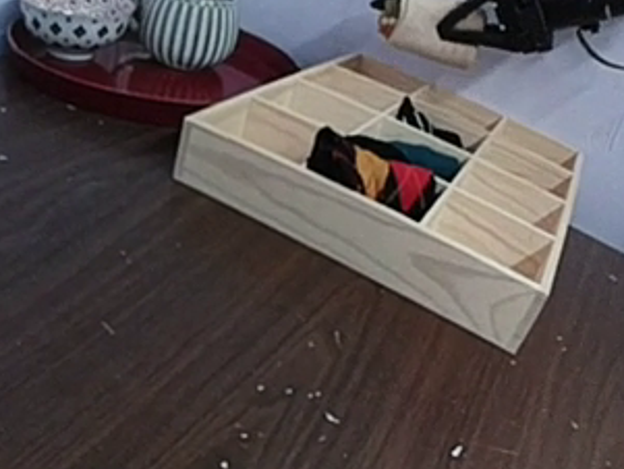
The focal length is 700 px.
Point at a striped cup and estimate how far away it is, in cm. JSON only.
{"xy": [191, 21], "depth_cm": 64.6}
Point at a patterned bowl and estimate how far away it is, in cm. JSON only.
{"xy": [75, 21], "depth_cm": 60.5}
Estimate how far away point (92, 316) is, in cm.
36.4
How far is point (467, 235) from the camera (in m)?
0.48
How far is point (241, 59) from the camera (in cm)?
75.3
